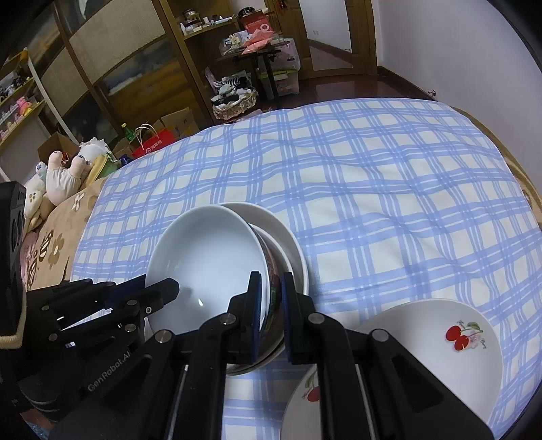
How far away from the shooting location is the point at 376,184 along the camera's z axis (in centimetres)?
21.6

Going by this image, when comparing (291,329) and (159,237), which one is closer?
(291,329)

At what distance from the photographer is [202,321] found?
0.496ft

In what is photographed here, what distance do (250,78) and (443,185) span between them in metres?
1.465

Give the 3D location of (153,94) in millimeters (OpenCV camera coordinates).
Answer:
(-785, -871, 1036)

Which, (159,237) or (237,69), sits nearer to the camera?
(159,237)

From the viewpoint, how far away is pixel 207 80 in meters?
1.074

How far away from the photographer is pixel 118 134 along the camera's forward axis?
3.868ft

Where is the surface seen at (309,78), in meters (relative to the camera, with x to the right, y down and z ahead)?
(0.356, -1.338, 1.547)

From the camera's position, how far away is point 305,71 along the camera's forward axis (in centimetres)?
148.5

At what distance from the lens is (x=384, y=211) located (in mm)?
189

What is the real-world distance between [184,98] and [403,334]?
4.849ft

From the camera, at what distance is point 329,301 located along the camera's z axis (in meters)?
0.164

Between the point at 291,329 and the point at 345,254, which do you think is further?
the point at 345,254

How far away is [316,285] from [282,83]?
1.506 metres

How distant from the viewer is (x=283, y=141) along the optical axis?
0.992ft

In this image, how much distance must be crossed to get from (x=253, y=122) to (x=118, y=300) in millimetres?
347
